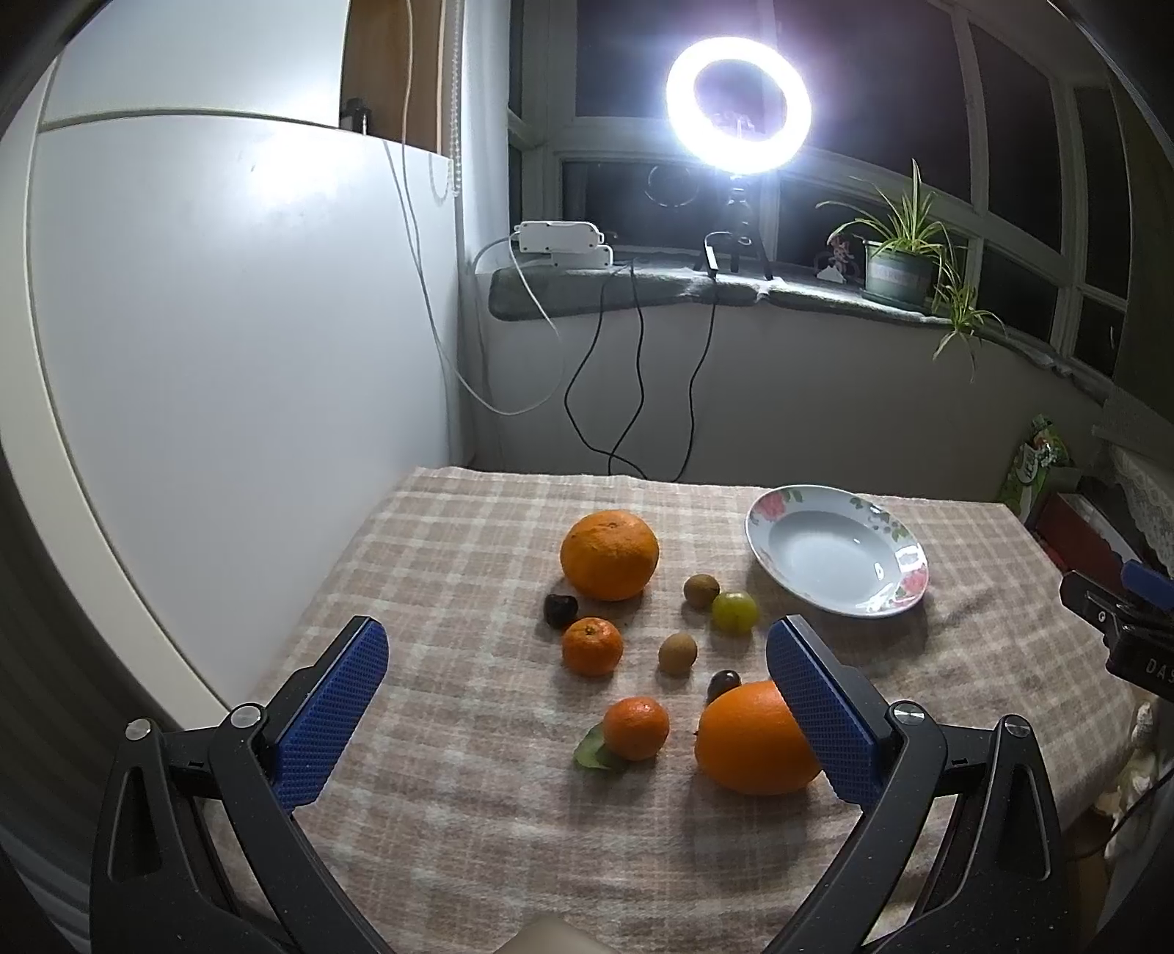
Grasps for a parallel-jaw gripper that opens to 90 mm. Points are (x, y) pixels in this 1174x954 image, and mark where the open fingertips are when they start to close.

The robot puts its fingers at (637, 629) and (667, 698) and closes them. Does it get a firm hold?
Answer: No

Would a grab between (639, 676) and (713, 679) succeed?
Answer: No

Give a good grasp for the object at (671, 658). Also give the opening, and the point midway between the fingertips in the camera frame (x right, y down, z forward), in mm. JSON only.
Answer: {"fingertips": [[644, 650], [710, 665]], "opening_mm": 46, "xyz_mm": [66, 114, 283]}

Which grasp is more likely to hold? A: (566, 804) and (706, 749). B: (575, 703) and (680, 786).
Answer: B

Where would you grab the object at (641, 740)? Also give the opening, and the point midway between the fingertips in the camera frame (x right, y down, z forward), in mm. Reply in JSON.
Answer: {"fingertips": [[605, 704], [635, 781]], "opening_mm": 55, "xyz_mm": [23, 144, 228]}

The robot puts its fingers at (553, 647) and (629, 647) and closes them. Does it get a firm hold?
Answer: Yes

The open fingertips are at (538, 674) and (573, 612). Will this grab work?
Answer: No

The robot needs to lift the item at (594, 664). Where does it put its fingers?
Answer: [[533, 638], [652, 671]]

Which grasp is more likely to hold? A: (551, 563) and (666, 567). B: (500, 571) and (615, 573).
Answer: A

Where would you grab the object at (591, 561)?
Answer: [[553, 559], [662, 556]]

